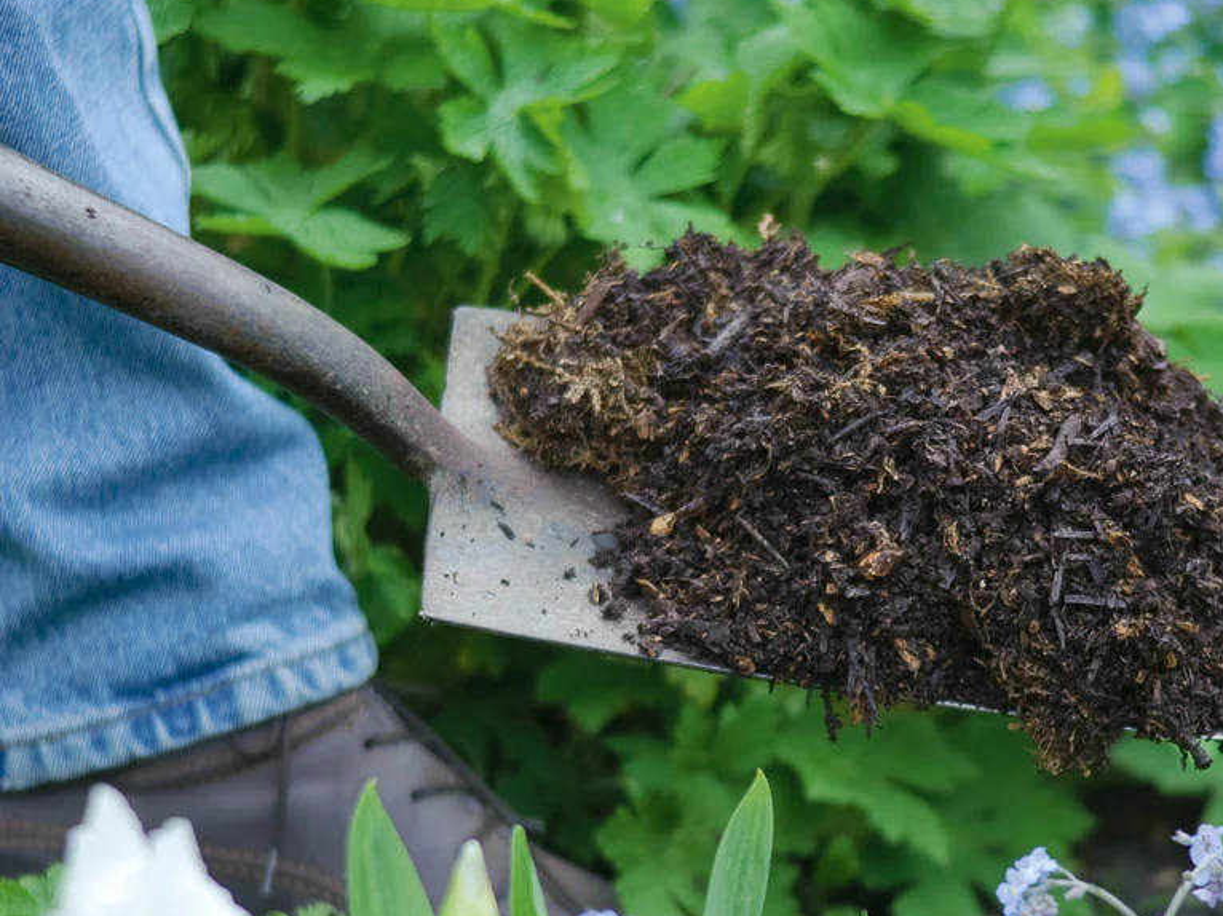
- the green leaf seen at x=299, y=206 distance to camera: 76.8 cm.
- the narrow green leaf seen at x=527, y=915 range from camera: 58.9 cm.
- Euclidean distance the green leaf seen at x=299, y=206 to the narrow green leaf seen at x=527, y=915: 30.4 cm.
